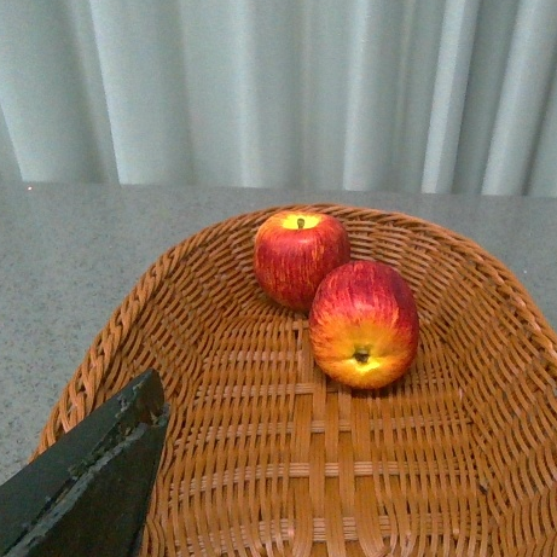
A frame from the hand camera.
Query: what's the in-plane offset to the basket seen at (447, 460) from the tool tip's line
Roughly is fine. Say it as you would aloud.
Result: right: six centimetres, then down: fourteen centimetres
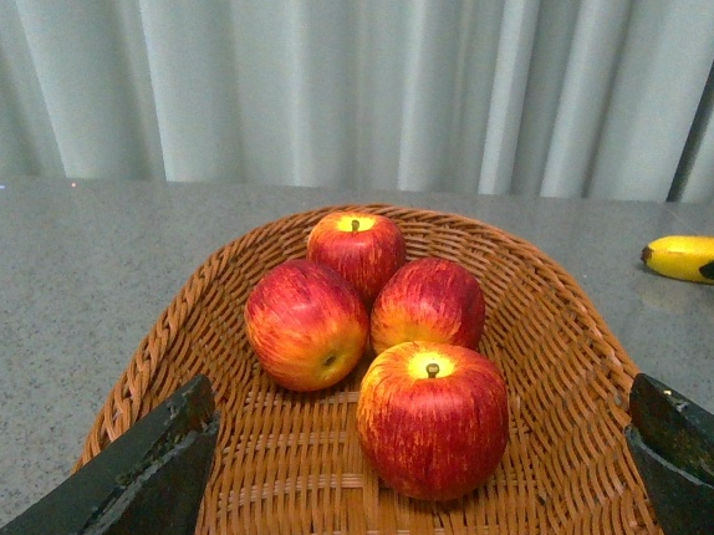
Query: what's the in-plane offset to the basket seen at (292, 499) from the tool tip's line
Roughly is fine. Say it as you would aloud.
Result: left: five centimetres, then down: fourteen centimetres
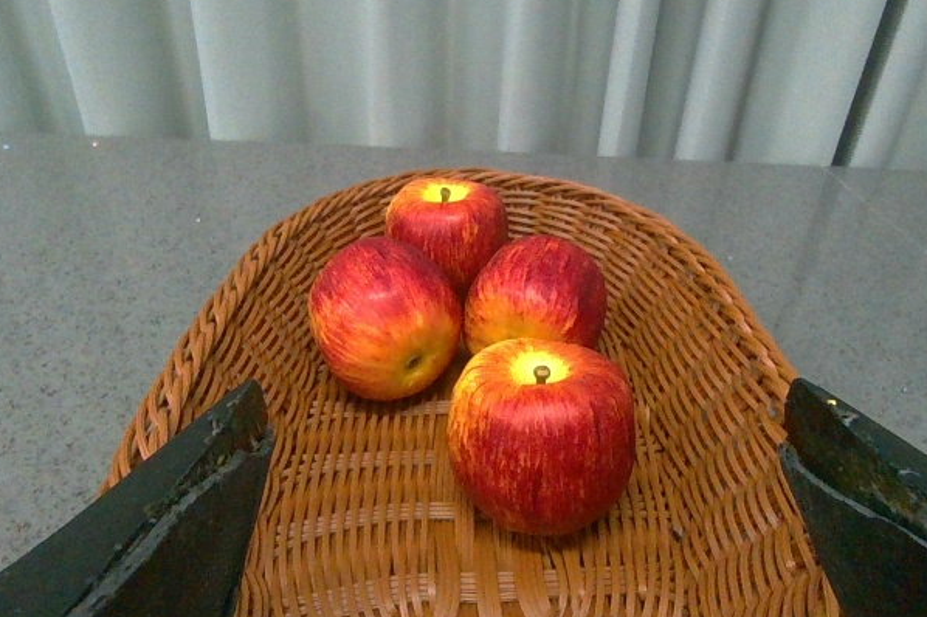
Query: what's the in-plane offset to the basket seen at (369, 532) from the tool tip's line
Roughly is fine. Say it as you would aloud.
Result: left: four centimetres, then down: fourteen centimetres
